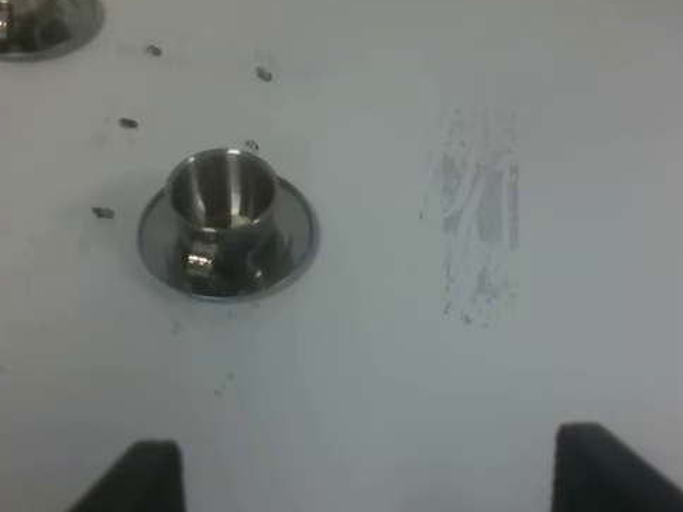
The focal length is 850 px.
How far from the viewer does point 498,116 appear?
546mm

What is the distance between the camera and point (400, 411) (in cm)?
40.5

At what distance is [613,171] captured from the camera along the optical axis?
51.8 cm

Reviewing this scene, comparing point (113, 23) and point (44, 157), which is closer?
point (44, 157)

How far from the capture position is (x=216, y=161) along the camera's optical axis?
45.0 cm

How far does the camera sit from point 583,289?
18.06 inches

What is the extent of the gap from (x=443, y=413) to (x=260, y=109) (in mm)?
237

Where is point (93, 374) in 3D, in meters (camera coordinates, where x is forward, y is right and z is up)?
(0.409, -0.119, -0.057)

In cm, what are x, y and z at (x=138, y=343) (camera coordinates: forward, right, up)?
(42.1, -10.1, -4.3)

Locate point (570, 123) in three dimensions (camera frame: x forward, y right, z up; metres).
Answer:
(0.545, 0.145, 0.084)

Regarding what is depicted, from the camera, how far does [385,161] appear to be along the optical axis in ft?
1.686

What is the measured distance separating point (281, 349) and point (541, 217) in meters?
0.173

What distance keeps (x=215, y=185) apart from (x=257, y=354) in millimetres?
96

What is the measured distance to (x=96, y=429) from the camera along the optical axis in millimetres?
390

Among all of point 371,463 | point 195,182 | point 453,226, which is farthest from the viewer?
point 453,226

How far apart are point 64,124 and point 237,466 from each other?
0.836ft

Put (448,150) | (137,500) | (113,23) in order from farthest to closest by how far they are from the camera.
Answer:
(113,23) > (448,150) > (137,500)

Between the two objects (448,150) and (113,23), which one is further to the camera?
(113,23)

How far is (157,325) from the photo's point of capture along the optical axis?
1.408 feet

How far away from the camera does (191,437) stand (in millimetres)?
390

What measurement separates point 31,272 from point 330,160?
18.3cm

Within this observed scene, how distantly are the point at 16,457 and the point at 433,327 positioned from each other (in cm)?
20.8

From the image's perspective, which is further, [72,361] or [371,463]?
[72,361]
